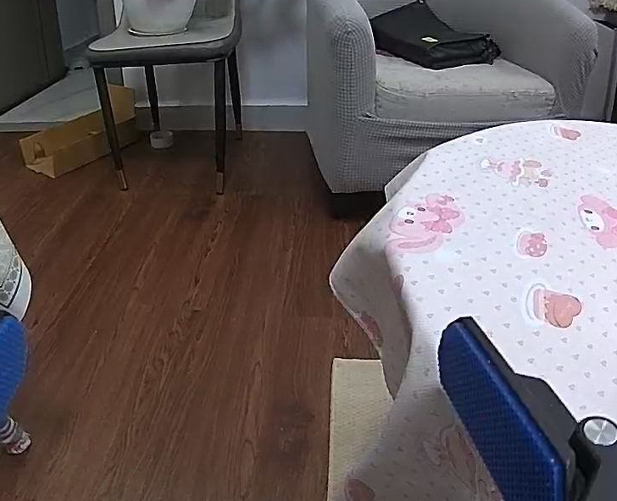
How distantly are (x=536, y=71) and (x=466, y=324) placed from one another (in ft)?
4.341

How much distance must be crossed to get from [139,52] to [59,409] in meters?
0.907

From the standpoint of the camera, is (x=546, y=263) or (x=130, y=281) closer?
(x=546, y=263)

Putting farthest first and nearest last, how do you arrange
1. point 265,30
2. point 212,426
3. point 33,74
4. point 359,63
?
point 33,74, point 265,30, point 359,63, point 212,426

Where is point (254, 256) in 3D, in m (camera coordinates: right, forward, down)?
(-0.123, 1.197, 0.013)

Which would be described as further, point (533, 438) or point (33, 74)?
point (33, 74)

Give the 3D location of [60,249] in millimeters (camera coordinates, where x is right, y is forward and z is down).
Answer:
(-613, 1197, 10)

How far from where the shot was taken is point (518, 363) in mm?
232

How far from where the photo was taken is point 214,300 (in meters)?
1.064

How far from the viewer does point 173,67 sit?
1.723 meters

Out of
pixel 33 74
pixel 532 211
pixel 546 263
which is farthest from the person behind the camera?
pixel 33 74

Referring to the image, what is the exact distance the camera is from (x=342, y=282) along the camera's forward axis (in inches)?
15.24

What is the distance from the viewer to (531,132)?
18.60 inches

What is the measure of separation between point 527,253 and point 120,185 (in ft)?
4.489

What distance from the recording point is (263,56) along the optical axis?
1.689m

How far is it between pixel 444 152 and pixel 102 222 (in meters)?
1.100

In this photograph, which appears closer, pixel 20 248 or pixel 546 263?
pixel 546 263

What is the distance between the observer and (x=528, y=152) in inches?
16.98

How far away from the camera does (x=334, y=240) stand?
4.105 ft

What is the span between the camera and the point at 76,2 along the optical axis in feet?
7.985

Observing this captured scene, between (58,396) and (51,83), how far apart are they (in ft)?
7.355

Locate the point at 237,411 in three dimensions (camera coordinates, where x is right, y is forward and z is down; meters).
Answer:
(-0.109, 0.829, 0.269)

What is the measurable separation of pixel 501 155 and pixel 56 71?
275.1 cm
